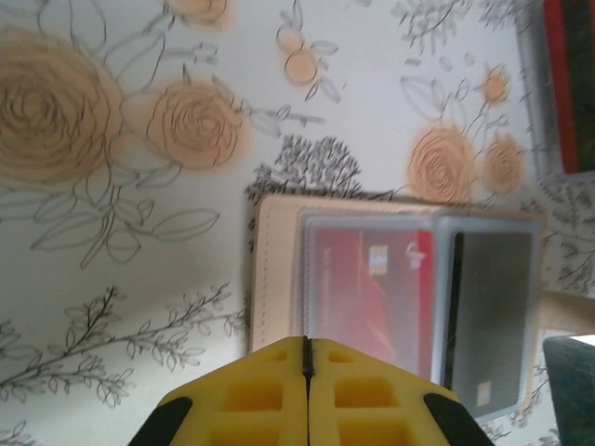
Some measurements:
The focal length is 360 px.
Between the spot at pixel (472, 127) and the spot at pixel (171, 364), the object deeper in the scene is the spot at pixel (472, 127).
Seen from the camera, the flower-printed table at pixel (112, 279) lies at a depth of 104 millimeters.
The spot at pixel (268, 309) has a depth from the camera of 126 millimeters.
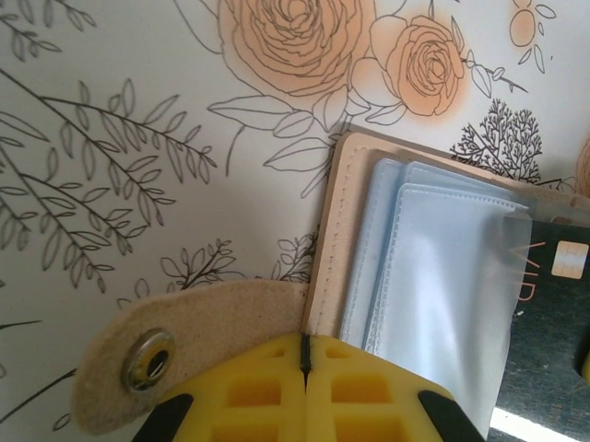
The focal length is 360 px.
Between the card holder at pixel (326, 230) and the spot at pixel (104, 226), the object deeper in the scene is the card holder at pixel (326, 230).
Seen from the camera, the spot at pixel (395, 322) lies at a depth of 105 millimeters.
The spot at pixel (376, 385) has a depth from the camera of 70 millimeters.
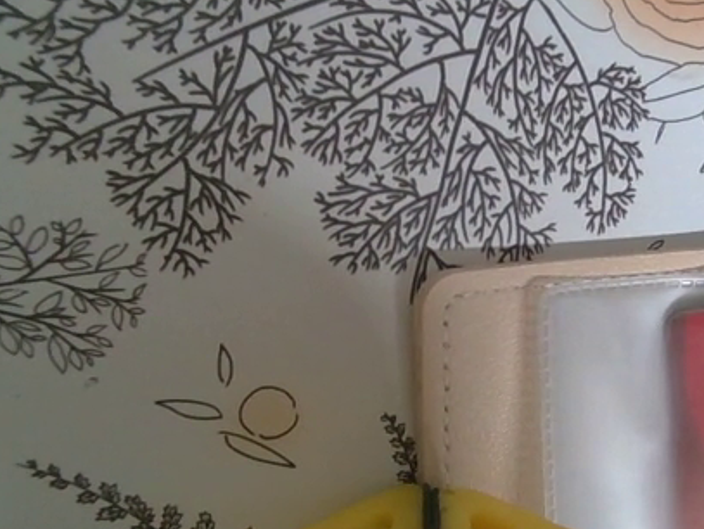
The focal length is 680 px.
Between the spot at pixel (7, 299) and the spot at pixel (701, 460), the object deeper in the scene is the spot at pixel (701, 460).
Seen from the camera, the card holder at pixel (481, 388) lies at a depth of 92 millimeters.
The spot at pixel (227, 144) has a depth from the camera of 81 millimeters.
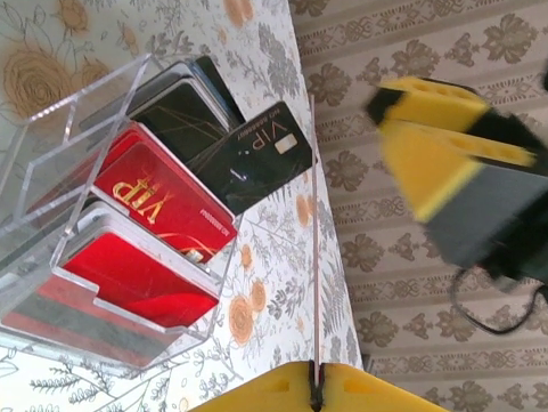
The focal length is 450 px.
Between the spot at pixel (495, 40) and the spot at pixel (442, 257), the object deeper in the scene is the spot at pixel (495, 40).
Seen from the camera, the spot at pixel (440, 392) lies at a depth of 740 millimeters.
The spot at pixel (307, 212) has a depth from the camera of 571 millimeters.
